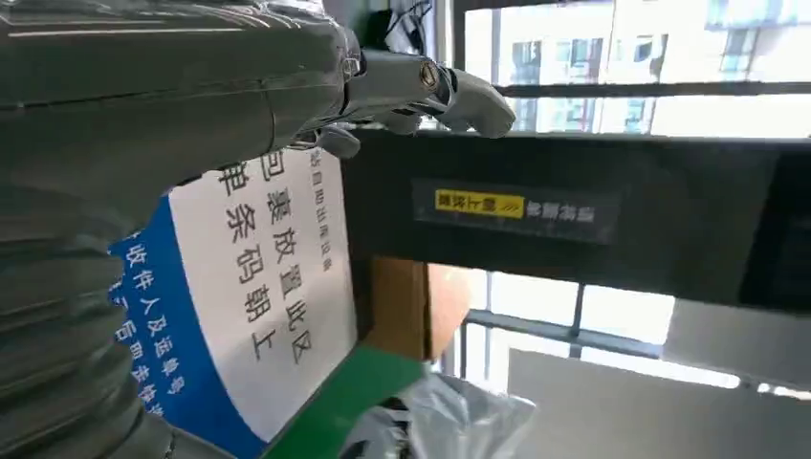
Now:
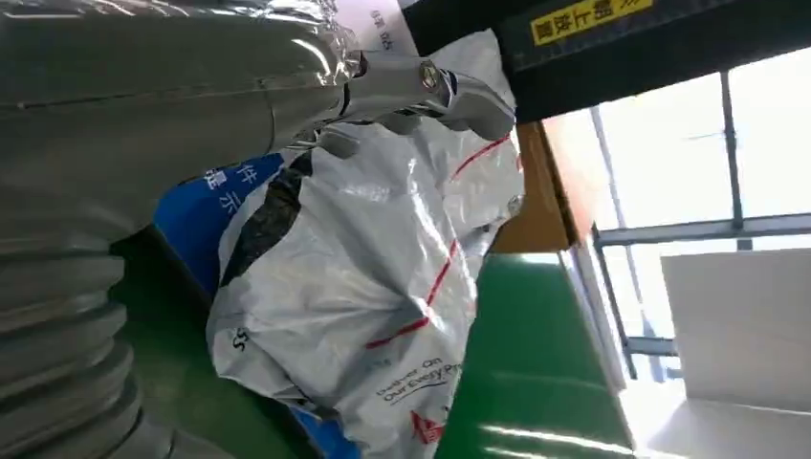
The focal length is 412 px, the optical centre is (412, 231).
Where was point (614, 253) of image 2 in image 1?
[475, 333]
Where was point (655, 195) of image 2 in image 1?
[519, 291]
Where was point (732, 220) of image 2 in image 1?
[570, 328]
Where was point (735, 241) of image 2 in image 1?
[569, 347]
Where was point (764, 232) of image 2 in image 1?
[591, 344]
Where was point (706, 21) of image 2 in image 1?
[553, 244]
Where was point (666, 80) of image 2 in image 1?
[520, 271]
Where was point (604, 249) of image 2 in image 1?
[469, 326]
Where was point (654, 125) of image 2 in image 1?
hidden
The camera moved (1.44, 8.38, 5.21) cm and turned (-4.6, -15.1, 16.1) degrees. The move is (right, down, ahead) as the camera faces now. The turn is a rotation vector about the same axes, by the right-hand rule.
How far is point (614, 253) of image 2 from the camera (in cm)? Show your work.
In image 1: (475, 333)
Lens distortion: small
Corrected for the turn = (475, 333) rotated by (4.6, 15.1, -16.1) degrees = (614, 267)
Disparity in y = 267 - 253 = 14 px
Pixels from centre = 267 - 231 = 36 px
Depth = (focal length · move down - pixels from centre · move ahead) / disparity = (412 · 8.38 - 36 · 5.21) / 14 = (3452.56 - 187.56) / 14 = 3265 / 14 = 233.2 cm
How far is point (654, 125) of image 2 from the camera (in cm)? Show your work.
In image 1: hidden, so can't triangulate
Estimated depth ≈ 198.7 cm
